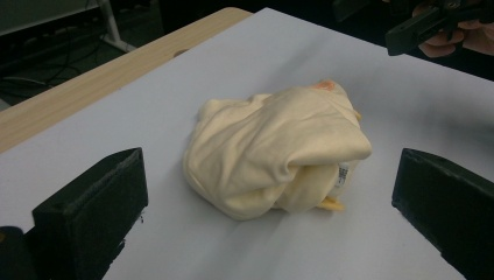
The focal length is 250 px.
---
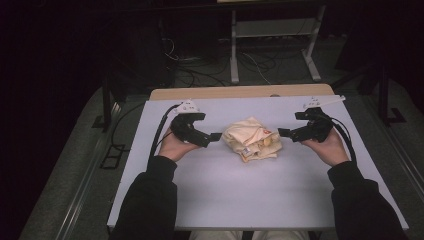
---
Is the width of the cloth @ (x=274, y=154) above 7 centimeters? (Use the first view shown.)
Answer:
yep
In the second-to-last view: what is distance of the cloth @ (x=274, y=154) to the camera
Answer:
~16.3 centimeters
